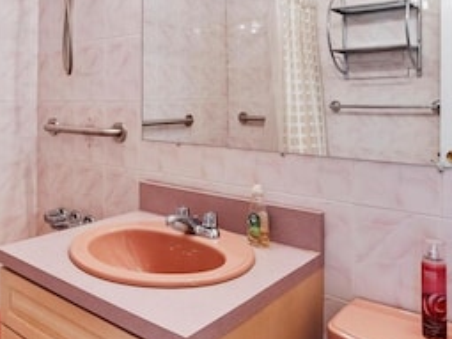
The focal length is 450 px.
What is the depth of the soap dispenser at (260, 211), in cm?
111.8
